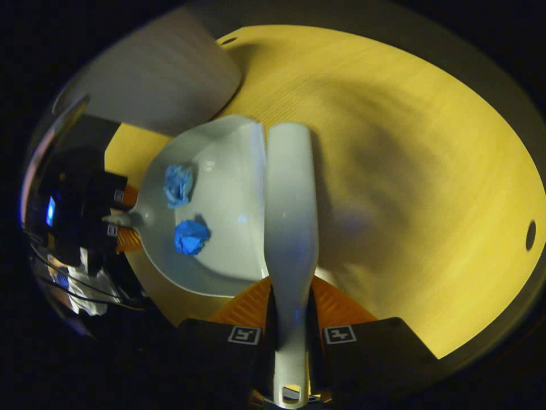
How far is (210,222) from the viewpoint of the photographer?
0.694 feet

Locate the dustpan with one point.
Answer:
(229,171)

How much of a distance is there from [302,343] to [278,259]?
2.55 inches

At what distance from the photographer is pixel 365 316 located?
0.07 meters

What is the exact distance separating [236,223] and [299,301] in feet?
0.41

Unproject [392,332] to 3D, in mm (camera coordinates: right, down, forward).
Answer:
(52, 65, 48)

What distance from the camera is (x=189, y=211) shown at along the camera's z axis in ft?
0.73

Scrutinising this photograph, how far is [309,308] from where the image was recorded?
0.304ft

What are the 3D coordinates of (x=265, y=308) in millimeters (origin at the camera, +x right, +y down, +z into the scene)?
(-5, 67, 89)

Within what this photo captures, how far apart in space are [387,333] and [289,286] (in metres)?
0.07

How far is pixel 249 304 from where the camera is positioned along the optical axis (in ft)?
0.30

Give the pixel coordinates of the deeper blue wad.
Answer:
(191,237)

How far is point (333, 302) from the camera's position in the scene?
0.294 feet

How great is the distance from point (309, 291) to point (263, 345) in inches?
2.31

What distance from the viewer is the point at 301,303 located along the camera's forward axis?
95mm

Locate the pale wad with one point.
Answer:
[178, 185]

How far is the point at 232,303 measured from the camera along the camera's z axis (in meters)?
0.09
